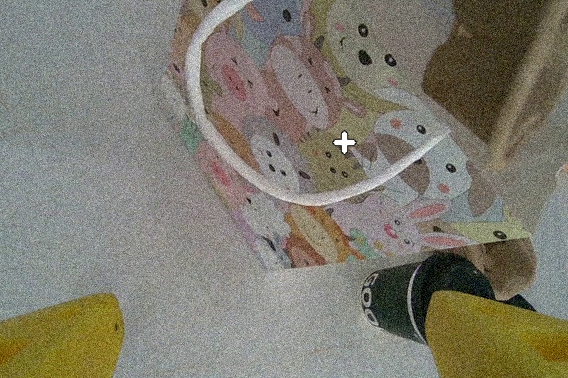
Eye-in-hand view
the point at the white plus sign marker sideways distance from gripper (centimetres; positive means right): 4
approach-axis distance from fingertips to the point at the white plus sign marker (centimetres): 12
